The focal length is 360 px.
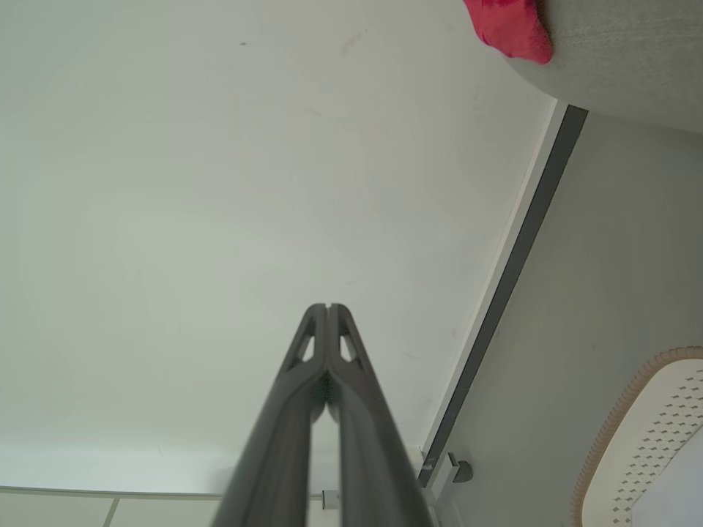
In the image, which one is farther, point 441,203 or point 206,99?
point 441,203

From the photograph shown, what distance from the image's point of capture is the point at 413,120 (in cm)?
63.6

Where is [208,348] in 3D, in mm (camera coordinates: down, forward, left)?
(195, 804, 333)

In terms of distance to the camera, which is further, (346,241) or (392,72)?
(346,241)

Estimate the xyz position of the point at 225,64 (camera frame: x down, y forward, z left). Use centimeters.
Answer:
(-30.5, 56.1, 19.4)

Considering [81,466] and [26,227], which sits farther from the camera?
[81,466]

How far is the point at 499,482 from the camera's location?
802 mm

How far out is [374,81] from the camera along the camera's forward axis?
60.1cm

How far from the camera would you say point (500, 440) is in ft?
2.679

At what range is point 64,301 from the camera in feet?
2.309

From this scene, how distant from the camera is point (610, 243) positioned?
1.946 feet

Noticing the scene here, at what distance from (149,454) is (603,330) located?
114.0 centimetres

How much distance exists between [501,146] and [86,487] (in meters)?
1.396

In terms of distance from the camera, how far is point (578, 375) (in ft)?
2.049

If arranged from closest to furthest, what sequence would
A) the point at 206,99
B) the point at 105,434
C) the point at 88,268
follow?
the point at 206,99, the point at 88,268, the point at 105,434

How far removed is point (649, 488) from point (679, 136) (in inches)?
17.92

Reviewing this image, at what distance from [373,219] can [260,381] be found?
49.2 cm

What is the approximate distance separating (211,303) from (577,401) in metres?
0.722

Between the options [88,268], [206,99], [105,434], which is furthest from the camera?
[105,434]

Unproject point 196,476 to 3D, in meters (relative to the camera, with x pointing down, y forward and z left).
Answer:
(0.655, 1.027, 0.477)

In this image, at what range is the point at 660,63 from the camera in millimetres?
213

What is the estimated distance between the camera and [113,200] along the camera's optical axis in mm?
629

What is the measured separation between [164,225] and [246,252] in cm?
15.7
